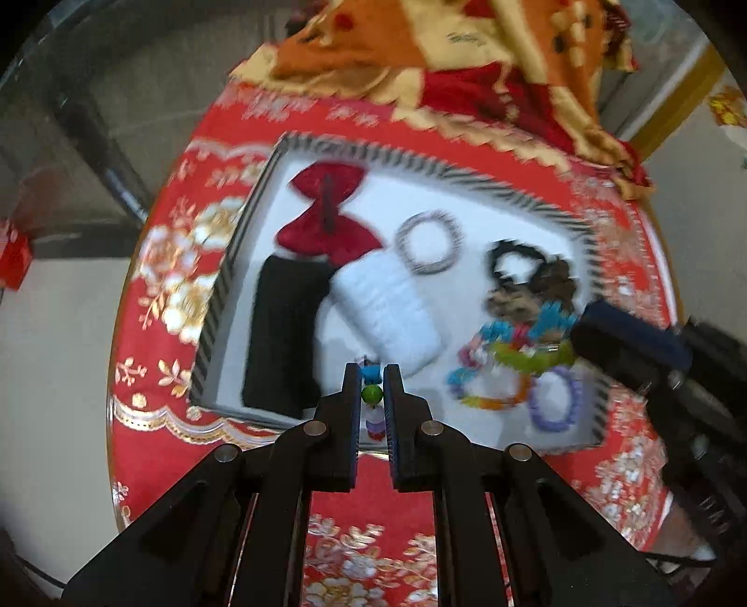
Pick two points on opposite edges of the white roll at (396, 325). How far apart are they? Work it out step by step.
Real size ≈ 8.1 cm
Endpoints: (352, 262), (425, 366)
Apparent size = sqrt((425 - 352)^2 + (366 - 262)^2) = 127 px
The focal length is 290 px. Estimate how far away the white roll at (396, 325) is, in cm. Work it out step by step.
Depth = focal length * real size / apparent size = 290 * 8.1 / 127 = 18.5 cm
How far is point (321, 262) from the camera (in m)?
0.193
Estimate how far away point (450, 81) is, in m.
0.285
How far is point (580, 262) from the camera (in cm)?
25.2
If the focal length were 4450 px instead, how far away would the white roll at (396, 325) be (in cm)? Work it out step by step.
Depth = focal length * real size / apparent size = 4450 * 8.1 / 127 = 283.8 cm
